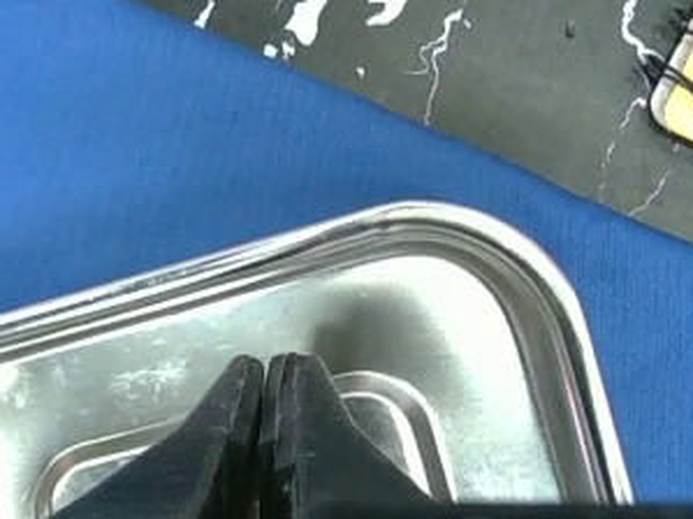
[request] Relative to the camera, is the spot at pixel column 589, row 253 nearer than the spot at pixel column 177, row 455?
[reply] no
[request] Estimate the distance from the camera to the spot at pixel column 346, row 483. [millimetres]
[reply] 88
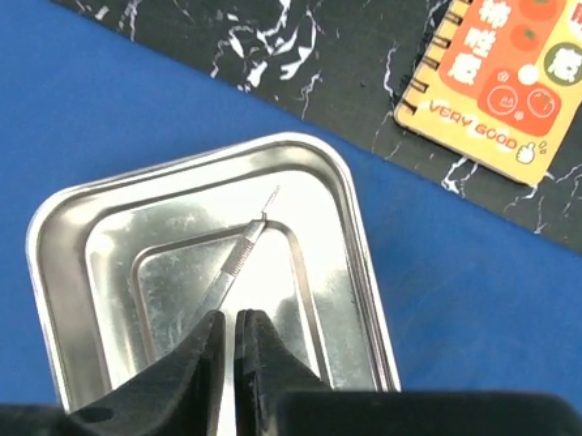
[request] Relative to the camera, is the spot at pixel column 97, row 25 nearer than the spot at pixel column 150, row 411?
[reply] no
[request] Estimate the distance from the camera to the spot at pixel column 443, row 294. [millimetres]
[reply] 266
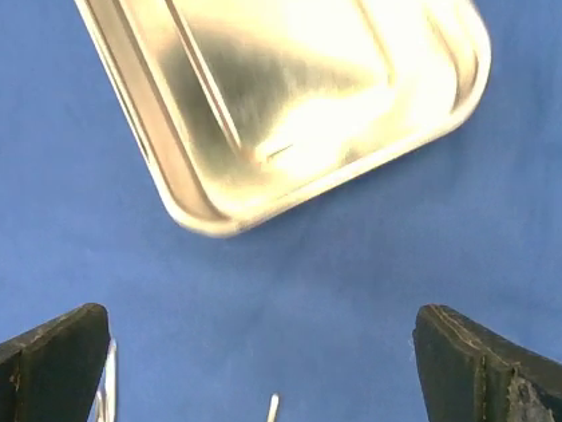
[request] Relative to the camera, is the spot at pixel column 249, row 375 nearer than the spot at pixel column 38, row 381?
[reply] no
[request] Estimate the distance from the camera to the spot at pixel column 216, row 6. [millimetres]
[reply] 296
